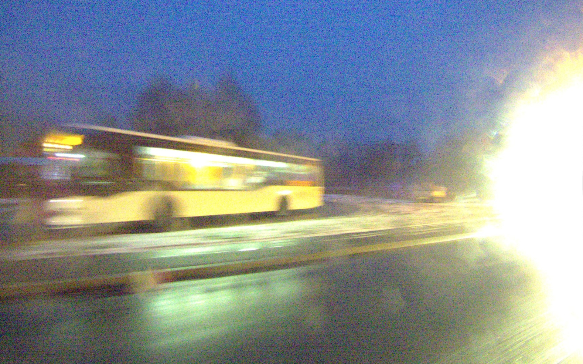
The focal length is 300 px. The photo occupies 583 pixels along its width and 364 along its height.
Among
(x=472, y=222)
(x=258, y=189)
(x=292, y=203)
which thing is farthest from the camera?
(x=292, y=203)

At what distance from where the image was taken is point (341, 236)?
7.72 metres

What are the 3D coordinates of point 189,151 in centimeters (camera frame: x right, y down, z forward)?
(-379, -114, 1090)

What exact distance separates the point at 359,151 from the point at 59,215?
46655mm

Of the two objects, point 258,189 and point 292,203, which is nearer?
point 258,189

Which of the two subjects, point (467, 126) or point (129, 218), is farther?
point (467, 126)

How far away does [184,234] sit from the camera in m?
7.31

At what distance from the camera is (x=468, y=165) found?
32.8m

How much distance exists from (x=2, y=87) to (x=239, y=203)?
3602 centimetres

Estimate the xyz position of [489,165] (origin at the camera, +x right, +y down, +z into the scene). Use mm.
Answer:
(24249, -2264, 36984)

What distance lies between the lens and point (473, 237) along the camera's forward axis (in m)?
8.38

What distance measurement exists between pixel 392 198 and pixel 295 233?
1860cm

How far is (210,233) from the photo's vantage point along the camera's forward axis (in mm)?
7510

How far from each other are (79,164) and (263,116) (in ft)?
46.2

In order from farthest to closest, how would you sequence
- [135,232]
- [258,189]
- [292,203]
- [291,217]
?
[292,203], [258,189], [291,217], [135,232]

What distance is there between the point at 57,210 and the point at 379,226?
363 inches

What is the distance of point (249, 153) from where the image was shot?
1290 cm

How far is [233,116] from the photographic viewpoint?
1950 cm

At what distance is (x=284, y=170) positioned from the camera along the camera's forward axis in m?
14.4

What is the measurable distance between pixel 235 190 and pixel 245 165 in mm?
1146

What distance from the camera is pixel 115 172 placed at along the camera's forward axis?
8.78 m

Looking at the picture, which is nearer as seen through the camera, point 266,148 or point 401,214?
point 401,214

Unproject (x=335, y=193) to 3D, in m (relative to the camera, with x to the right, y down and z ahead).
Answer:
(4.30, 0.95, 30.96)
